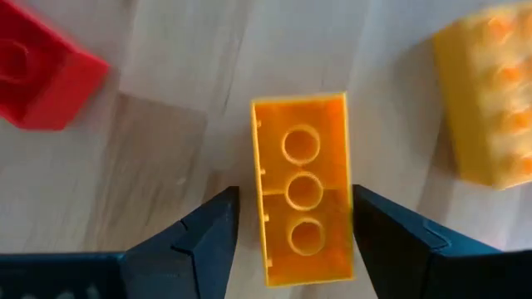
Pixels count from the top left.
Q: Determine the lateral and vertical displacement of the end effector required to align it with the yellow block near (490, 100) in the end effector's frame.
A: Adjust 6.8 centimeters to the right and 3.9 centimeters up.
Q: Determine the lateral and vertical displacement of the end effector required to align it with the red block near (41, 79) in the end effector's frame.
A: 8.5 centimeters to the left and 4.7 centimeters up should do it.
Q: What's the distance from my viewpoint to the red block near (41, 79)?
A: Somewhere near 8.7 centimeters.
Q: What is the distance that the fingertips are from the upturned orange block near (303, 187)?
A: Roughly 1.6 centimeters.
